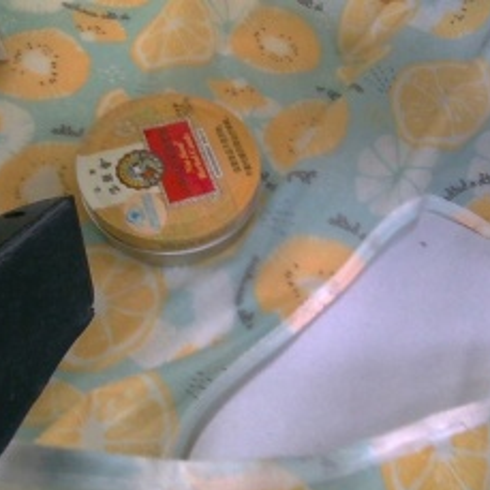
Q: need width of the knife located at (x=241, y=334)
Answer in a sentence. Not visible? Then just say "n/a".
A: n/a
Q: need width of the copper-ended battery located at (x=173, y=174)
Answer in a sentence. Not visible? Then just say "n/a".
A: n/a
